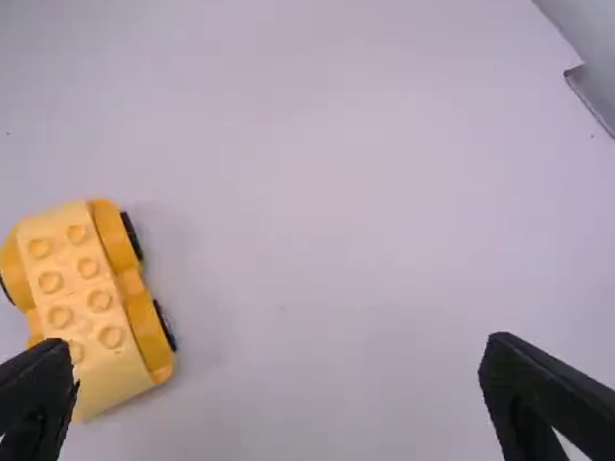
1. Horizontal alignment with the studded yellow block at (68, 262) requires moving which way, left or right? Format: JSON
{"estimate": "left"}
